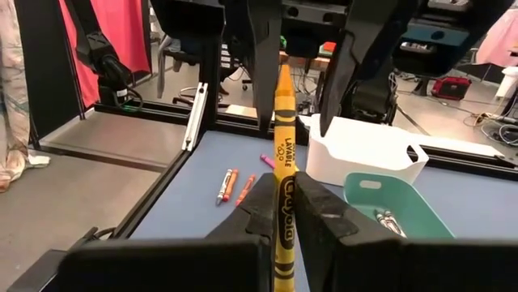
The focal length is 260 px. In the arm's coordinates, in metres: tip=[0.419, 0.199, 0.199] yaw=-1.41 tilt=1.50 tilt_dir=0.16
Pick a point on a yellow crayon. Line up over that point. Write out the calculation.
Yellow crayon: pixel (282, 139)
Spot straight below the gripper: (282, 189)
Gap right in the picture ≈ -0.003 m
Gap up in the picture ≈ 0.000 m
Picture right, in the arm's axes = (cos(yaw), sin(yaw)) = (cos(-1.41), sin(-1.41)) = (0.160, -0.987)
Picture up, in the arm's axes = (-sin(yaw), cos(yaw)) = (0.987, 0.160)
Move = gap right * picture right + gap up * picture up = -0.003 * (0.160, -0.987) + 0.000 * (0.987, 0.160) = (0.000, 0.003) m
New position = tip + move = (0.419, 0.199) + (0.000, 0.003) = (0.419, 0.202) m
Length of the move = sqrt(0.000^2 + 0.003^2) = 0.003 m
Already lined up (within 0.02 m)? 0.003 < 0.02, so yes
